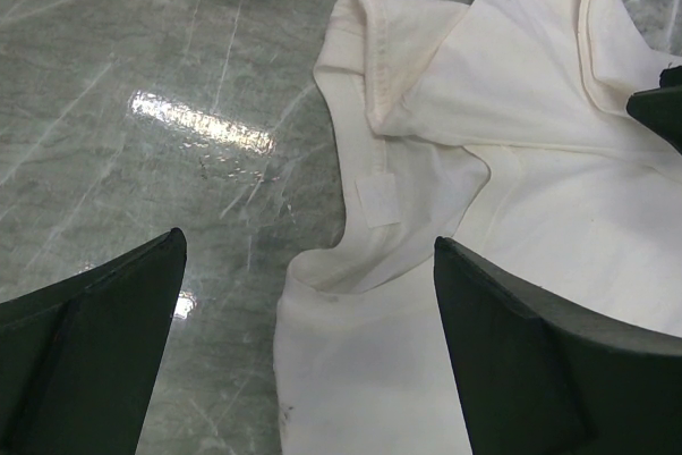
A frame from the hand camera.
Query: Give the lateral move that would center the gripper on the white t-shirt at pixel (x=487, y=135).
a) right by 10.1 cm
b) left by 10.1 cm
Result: a)
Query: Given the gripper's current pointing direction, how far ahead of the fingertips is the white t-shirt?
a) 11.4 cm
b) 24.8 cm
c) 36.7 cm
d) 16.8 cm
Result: a)
